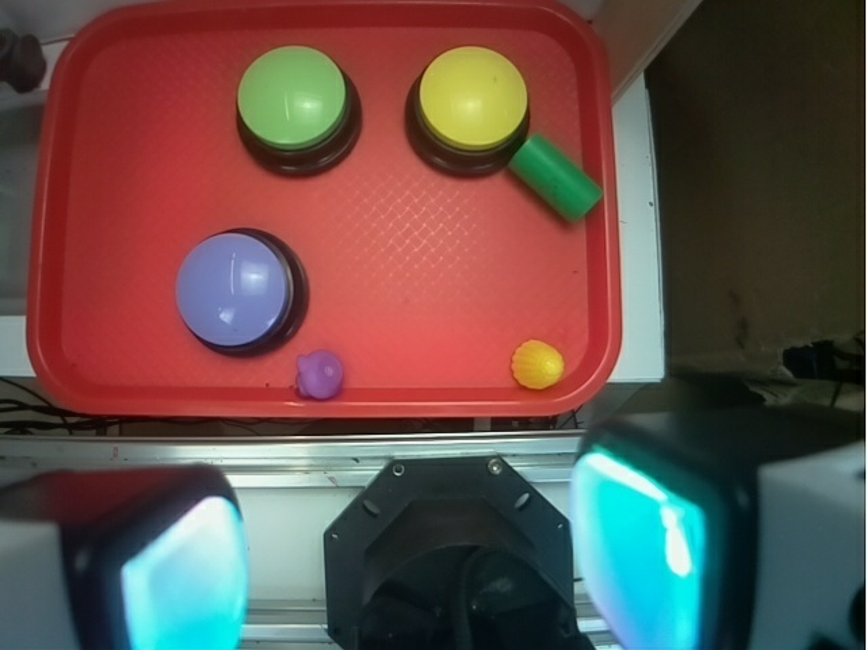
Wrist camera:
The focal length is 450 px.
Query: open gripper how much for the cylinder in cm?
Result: ~3.0cm.
